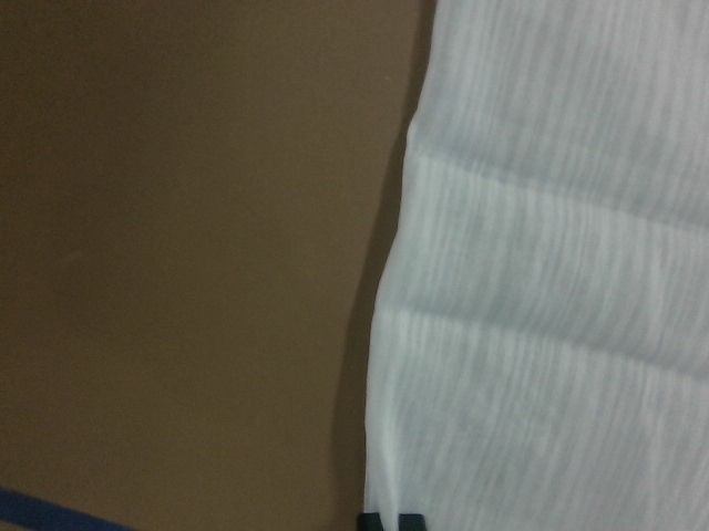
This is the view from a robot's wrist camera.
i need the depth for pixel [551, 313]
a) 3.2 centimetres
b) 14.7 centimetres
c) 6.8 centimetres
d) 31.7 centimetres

b

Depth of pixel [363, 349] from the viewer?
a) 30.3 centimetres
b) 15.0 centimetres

b

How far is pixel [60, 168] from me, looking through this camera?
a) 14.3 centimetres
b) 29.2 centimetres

a

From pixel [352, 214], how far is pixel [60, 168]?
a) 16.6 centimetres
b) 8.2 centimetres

b

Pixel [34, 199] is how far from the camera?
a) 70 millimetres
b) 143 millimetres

b

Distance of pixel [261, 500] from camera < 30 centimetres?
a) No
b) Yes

b

